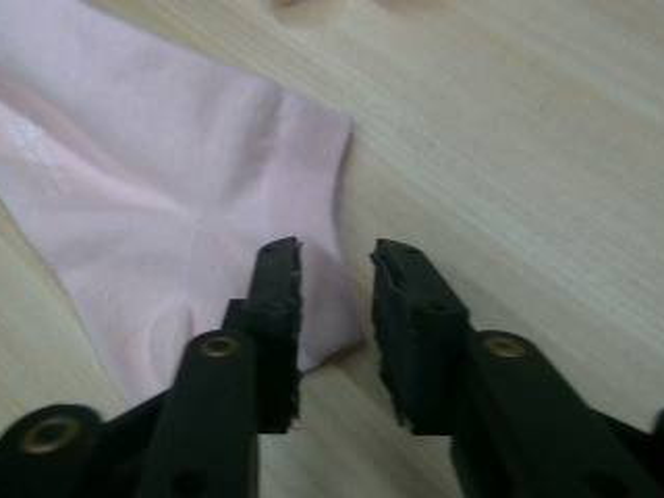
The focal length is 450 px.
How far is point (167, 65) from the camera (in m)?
0.143
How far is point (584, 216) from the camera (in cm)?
11.8
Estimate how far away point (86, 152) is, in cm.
14.5
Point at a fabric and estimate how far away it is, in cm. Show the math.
Position in the image: (156, 160)
Endpoints: (31, 242), (270, 84)
Apparent size = √((270 - 31)² + (242 - 84)²) = 287 px
Real size ≈ 9.0 cm
Distance = focal length × real size / apparent size = 450 × 9.0 / 287 = 14.1 cm
